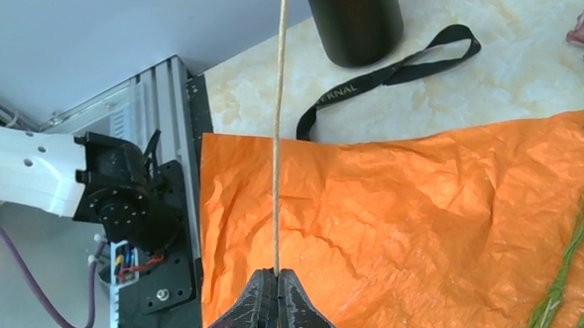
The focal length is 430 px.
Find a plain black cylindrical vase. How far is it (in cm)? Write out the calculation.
Position in the image: (356, 9)
Edge pixels: (316, 27), (399, 6)
Apparent span = √((399 - 316)² + (27 - 6)²) = 86 px
True span ≈ 9.6 cm
Distance from the camera = focal length · true span / apparent span = 430 · 9.6 / 86 = 48.0 cm
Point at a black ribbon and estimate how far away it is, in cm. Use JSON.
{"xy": [397, 73], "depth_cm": 50.0}
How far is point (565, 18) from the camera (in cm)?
44.8
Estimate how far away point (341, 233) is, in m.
0.432
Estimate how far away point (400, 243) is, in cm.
40.7
